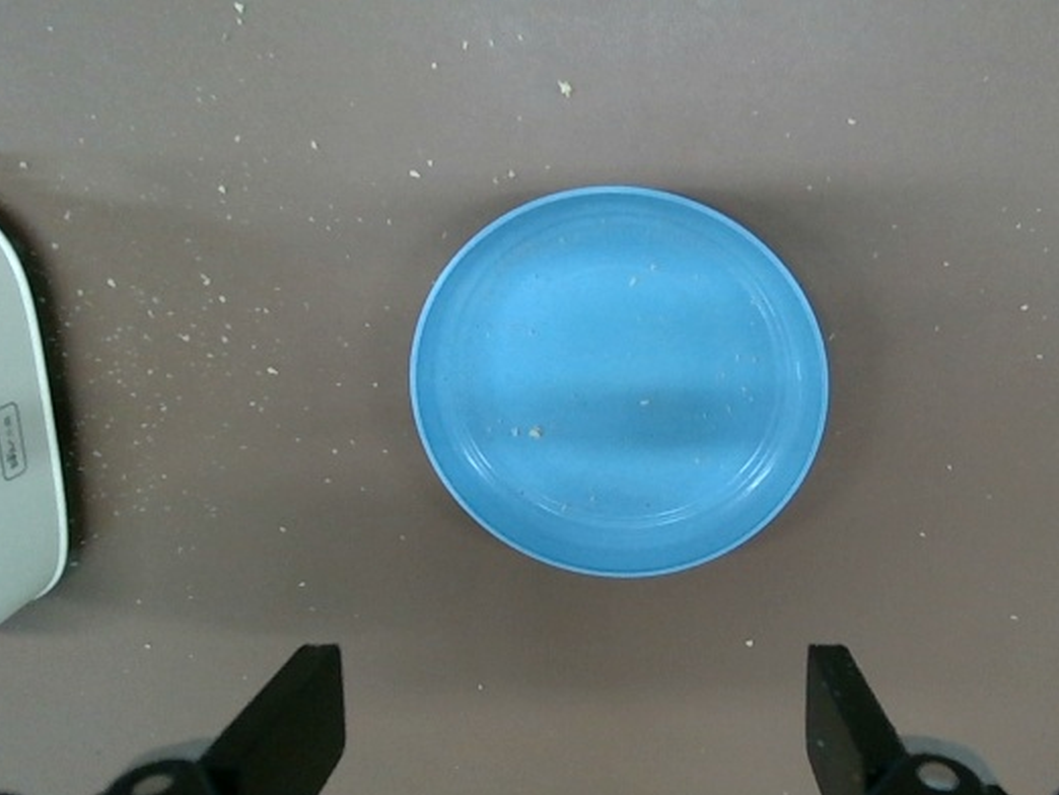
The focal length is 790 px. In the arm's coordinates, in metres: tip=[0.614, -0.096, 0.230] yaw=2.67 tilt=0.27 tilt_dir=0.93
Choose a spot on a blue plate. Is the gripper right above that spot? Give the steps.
Blue plate: at (617, 366)
Spot straight below the gripper: (627, 326)
Error right in the image ≈ -0.005 m
Error up in the image ≈ -0.021 m
Image right, in the arm's axes = (cos(yaw), sin(yaw)) = (cos(2.67), sin(2.67)) = (-0.891, 0.454)
Image up, in the arm's axes = (-sin(yaw), cos(yaw)) = (-0.454, -0.891)
Move = error right · image right + error up · image up = -0.005 · (-0.891, 0.454) + (-0.021) · (-0.454, -0.891) = (0.014, 0.016) m
Target = tip + move = (0.614, -0.096) + (0.014, 0.016) = (0.628, -0.080) m
Length of the move = √(0.014² + 0.016²) = 0.021 m
Lined up (within 0.02 m)? 0.021 ≥ 0.02, so no
